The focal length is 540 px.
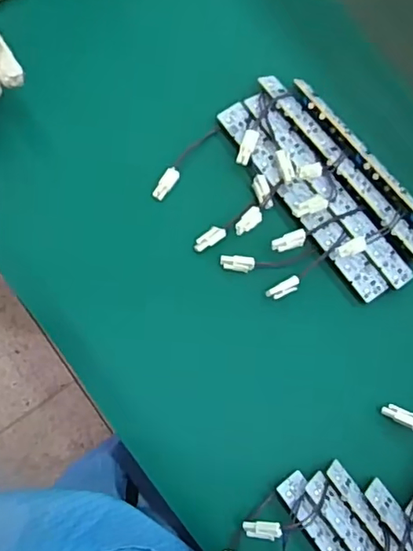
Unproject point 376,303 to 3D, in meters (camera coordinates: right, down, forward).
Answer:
(0.132, 0.024, 0.434)

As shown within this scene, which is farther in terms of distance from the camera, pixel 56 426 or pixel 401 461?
pixel 56 426

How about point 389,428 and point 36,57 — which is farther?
point 36,57

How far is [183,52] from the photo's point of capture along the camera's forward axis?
0.49m

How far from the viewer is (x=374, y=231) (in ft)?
1.46

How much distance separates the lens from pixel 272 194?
451mm

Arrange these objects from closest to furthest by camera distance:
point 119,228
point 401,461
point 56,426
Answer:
point 401,461 → point 119,228 → point 56,426

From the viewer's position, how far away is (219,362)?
41.9 centimetres

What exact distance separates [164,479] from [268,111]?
30.6 centimetres

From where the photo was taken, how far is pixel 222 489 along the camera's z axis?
38.6 cm

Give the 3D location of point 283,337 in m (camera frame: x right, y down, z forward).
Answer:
(0.059, 0.049, 0.419)

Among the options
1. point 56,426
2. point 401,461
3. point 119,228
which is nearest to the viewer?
point 401,461

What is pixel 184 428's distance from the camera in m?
0.40

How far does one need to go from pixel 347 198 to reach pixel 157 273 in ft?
0.53

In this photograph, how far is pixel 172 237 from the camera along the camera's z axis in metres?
0.44

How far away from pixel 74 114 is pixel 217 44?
13.6cm

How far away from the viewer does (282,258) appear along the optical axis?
17.18 inches

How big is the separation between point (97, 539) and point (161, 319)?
17.3cm

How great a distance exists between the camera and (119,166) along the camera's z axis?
0.46m

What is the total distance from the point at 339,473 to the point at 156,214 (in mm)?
245

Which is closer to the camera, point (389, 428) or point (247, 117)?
point (389, 428)

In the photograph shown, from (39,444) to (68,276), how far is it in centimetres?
79.0

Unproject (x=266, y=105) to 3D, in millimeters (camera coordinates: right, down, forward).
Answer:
(47, -134, 468)
